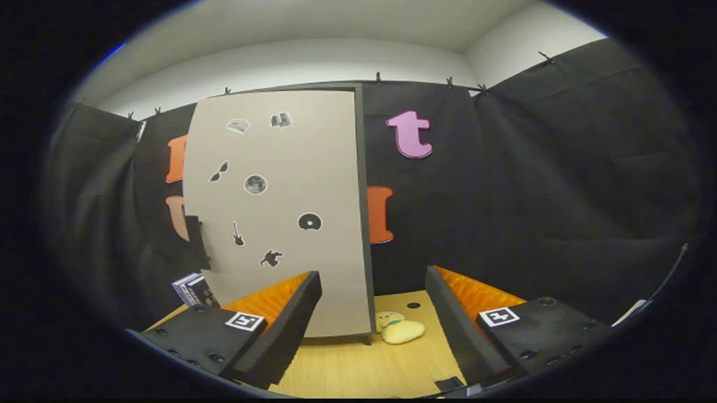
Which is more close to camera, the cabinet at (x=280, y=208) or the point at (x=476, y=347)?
The point at (x=476, y=347)
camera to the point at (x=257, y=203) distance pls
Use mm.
404 mm
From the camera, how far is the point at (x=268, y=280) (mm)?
419 mm
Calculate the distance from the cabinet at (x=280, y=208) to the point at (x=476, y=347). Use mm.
403 mm
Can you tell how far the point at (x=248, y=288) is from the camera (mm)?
418 mm
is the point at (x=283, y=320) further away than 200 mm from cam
No
